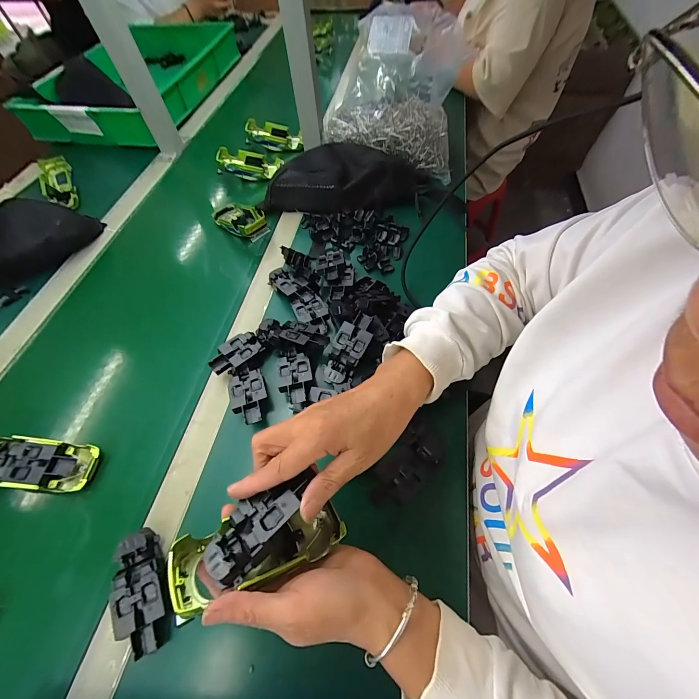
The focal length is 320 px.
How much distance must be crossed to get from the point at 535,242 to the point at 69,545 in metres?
0.59

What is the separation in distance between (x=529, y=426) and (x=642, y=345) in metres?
0.10

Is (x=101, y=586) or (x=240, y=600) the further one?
(x=101, y=586)

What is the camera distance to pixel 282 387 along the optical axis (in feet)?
1.28

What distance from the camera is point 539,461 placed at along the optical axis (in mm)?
235

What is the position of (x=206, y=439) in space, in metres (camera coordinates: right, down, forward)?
(-0.174, 0.110, 0.385)

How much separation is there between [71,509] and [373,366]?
15.49 inches

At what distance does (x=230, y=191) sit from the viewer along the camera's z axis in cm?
68.9

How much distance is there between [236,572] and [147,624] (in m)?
0.15

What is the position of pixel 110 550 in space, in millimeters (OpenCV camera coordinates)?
(-277, 232, 366)

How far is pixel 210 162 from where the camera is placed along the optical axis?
0.78 metres

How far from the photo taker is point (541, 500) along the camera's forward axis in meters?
0.22

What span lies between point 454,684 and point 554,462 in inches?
6.51

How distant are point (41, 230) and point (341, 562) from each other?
2.278 feet

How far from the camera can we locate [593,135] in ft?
5.60

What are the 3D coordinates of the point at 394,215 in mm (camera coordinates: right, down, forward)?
(81, -242, 569)

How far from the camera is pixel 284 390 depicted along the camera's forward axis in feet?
1.29

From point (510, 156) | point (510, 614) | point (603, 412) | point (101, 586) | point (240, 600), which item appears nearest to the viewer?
point (603, 412)

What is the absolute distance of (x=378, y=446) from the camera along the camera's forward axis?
25.6 cm

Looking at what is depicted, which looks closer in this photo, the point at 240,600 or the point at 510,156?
the point at 240,600

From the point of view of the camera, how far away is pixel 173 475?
0.37 meters

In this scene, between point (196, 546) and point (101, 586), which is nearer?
point (196, 546)

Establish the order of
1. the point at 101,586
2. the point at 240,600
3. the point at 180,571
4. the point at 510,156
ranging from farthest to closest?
the point at 510,156 > the point at 101,586 > the point at 180,571 > the point at 240,600
